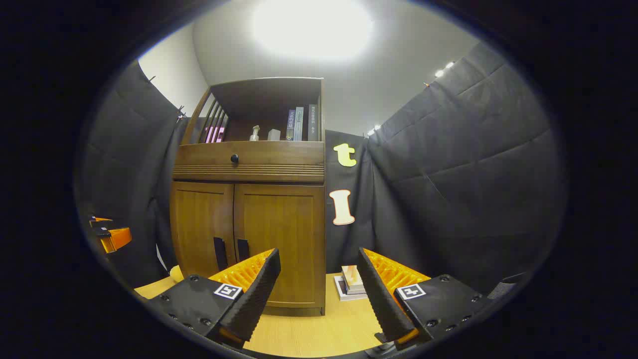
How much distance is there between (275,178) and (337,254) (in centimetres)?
95.4

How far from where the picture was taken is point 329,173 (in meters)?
1.305

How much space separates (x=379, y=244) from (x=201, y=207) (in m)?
1.108

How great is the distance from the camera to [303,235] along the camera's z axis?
0.423m

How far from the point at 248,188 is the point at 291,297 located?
16.47 inches

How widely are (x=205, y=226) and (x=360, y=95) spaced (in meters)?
1.965

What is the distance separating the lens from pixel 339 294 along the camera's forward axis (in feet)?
1.851

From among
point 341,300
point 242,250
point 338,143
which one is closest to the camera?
point 242,250

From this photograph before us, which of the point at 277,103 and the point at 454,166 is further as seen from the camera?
the point at 277,103

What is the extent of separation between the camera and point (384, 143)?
1.183 meters

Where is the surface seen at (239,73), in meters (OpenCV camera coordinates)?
(-1.367, -2.081, 1.819)

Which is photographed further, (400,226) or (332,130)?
(332,130)

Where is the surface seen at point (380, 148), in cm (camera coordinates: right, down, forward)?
(49.9, -32.1, 123.9)

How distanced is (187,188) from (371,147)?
1.418 metres

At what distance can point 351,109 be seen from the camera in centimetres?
164.6

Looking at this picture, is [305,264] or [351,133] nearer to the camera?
[305,264]

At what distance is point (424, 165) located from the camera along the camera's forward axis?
733 mm

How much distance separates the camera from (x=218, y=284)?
6.2 cm

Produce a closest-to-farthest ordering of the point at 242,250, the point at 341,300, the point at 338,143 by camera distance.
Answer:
the point at 242,250
the point at 341,300
the point at 338,143

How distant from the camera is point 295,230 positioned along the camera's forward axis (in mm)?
423

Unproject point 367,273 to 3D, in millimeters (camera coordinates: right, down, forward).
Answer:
(39, 84, 108)

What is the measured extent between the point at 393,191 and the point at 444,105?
716mm

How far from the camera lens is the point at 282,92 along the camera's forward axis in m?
0.671
